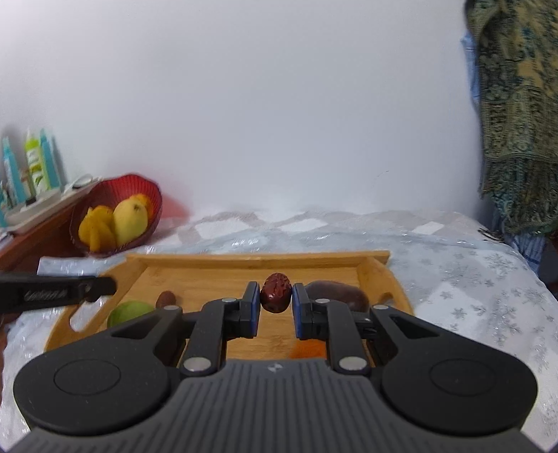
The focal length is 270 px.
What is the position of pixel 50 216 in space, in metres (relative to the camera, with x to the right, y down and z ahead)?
(-0.491, -0.021, 0.417)

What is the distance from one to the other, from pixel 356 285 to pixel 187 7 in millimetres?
618

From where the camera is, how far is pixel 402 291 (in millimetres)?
223

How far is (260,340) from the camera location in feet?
0.767

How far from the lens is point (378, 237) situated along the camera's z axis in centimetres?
40.6

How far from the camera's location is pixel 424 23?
362 millimetres

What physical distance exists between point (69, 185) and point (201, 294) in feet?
2.125

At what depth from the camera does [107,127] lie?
1.792 ft

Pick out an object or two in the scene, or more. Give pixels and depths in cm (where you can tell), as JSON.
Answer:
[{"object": "dark fruit", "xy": [336, 294]}, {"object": "red bowl", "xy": [136, 184], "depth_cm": 53.4}, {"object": "green apple", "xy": [127, 311], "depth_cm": 20.2}, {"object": "tray", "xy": [258, 258], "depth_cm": 33.6}, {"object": "loose date", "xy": [166, 299]}, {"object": "patterned green cloth", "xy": [519, 102]}]

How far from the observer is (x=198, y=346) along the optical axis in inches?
2.55

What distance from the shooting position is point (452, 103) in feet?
1.417

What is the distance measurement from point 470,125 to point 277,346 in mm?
580

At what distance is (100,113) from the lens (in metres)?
0.530

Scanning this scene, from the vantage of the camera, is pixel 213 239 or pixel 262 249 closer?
pixel 262 249

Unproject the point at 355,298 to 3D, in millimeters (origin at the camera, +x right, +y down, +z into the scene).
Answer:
(61, 57, 200)

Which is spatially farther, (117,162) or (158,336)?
(117,162)

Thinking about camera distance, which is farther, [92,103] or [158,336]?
[92,103]

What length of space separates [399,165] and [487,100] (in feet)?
0.854
